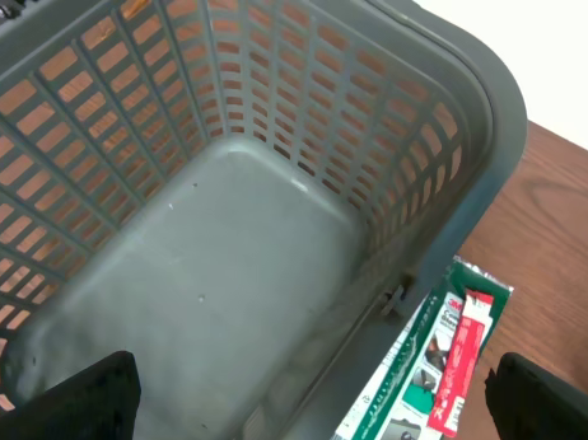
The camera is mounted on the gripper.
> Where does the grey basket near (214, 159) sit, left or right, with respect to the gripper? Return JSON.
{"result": "left"}
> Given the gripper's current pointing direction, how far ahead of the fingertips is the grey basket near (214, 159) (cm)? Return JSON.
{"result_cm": 41.1}
